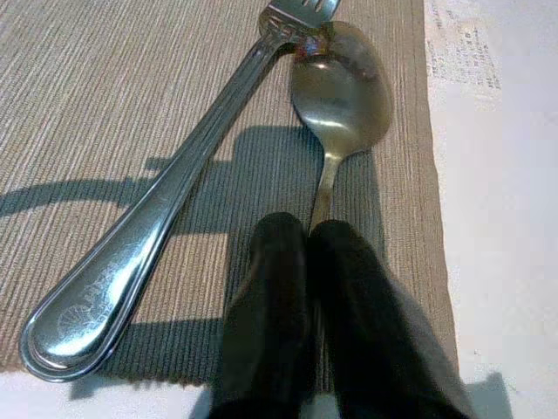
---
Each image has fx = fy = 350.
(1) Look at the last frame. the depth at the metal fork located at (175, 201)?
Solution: The estimated depth of the metal fork located at (175, 201) from the camera is 98 mm.
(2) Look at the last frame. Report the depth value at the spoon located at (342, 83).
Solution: Along the camera's viewing axis, the spoon located at (342, 83) is 125 mm out.
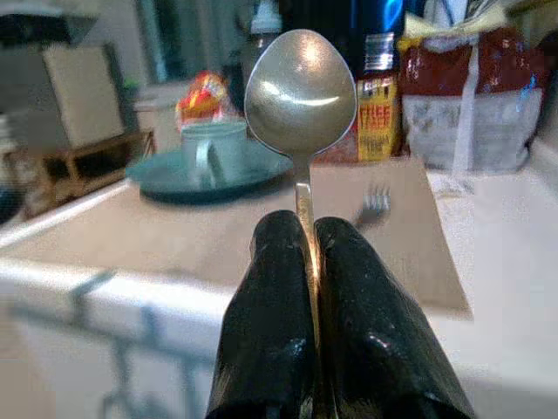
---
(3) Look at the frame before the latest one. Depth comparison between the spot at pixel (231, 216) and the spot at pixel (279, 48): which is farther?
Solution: When the spot at pixel (231, 216) and the spot at pixel (279, 48) are compared by camera distance, the farther is the spot at pixel (279, 48).
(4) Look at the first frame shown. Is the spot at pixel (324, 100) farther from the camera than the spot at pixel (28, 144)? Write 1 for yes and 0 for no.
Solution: 1
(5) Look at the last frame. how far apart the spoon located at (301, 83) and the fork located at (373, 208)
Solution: The segment joining the spoon located at (301, 83) and the fork located at (373, 208) has a length of 254 mm.
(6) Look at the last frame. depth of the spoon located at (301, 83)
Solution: The depth of the spoon located at (301, 83) is 135 mm.
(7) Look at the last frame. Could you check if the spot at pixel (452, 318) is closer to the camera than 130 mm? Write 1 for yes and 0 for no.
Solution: 0
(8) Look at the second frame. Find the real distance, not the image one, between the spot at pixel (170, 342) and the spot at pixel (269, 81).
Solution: The 3D distance between the spot at pixel (170, 342) and the spot at pixel (269, 81) comes to 227 mm.
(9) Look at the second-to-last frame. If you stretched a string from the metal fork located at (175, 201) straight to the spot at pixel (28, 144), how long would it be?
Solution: The real-world distance between the metal fork located at (175, 201) and the spot at pixel (28, 144) is approximately 45 mm.
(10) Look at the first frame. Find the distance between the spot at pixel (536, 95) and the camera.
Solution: The depth at the spot at pixel (536, 95) is 160 mm.
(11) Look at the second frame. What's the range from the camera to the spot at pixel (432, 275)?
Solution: Measured from the camera, the spot at pixel (432, 275) is 255 mm away.
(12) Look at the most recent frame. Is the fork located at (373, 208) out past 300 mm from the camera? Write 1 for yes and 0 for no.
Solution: 1
